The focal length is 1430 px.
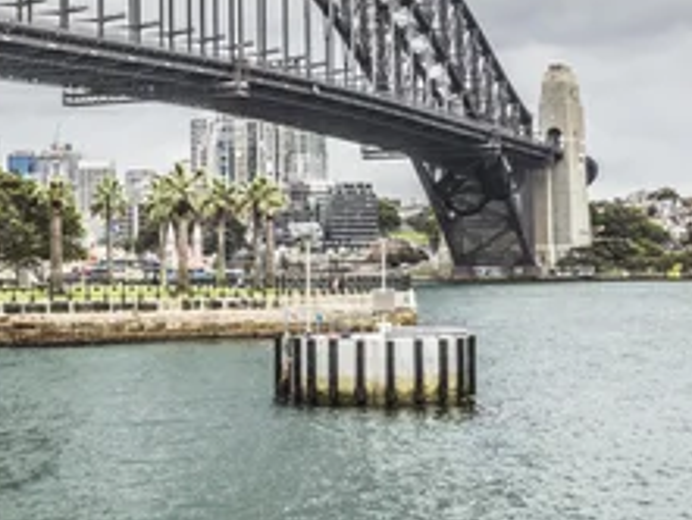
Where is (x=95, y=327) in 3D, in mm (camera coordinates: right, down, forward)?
(-13912, 3779, 78404)

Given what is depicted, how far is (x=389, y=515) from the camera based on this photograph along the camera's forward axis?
32.6 meters

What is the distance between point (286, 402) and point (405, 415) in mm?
4553

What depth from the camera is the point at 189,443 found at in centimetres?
4213

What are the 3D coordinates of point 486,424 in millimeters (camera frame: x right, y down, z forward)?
(4678, 5575, 49677)

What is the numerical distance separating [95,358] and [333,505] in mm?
37999

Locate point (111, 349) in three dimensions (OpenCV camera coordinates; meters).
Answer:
(-12.55, 4.81, 75.53)

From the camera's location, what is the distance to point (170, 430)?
44597 mm

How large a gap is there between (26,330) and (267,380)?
2125 centimetres

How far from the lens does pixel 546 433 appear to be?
157 ft

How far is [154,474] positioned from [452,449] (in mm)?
10463

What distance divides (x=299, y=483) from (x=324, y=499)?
2.12 metres

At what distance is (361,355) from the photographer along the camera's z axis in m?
52.6

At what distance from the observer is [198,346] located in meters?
78.2

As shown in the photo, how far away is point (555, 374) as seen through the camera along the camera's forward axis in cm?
6961

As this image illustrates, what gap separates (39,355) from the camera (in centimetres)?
7087

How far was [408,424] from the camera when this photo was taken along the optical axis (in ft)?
160
